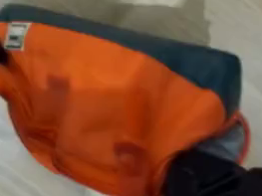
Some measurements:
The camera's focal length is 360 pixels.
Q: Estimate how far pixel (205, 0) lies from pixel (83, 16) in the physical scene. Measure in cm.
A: About 9.4 cm
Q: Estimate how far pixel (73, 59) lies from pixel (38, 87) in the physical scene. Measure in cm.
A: About 3.1 cm
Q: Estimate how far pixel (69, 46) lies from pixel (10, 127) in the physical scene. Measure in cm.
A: About 17.8 cm
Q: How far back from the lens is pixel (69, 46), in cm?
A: About 22.4 cm
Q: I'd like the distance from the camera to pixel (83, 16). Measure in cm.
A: About 30.5 cm
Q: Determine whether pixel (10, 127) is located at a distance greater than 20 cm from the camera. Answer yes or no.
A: Yes
